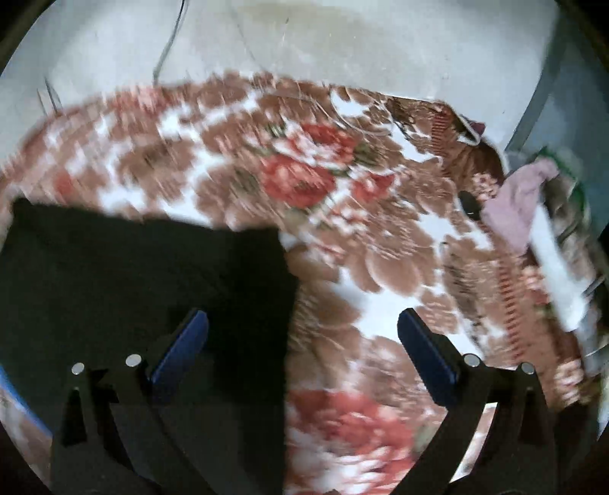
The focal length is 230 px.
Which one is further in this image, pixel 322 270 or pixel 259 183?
pixel 259 183

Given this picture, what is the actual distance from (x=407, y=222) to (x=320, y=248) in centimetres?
18.1

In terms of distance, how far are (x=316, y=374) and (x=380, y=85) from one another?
2.497 feet

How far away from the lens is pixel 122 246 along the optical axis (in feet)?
0.698

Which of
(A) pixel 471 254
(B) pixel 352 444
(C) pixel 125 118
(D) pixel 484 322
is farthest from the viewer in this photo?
(C) pixel 125 118

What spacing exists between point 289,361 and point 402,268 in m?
0.211

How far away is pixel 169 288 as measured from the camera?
0.208 meters

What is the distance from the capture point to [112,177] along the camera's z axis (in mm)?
331

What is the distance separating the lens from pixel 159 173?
0.357 m

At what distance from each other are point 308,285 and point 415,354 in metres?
0.202

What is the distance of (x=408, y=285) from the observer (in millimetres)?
309

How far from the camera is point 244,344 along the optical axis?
206 mm

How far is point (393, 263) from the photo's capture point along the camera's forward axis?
32.8 centimetres

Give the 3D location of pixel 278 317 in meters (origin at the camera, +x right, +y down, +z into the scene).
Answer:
(-0.028, 0.074, 0.237)

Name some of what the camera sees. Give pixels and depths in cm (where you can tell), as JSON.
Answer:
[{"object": "pink cloth", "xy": [522, 202]}, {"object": "blanket", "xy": [381, 267], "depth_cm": 32.0}, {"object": "black garment", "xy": [145, 274]}]

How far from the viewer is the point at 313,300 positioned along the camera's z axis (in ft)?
0.898

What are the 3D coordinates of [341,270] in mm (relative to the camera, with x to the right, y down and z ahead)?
(49, 31, 308)

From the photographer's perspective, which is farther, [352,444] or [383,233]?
[383,233]
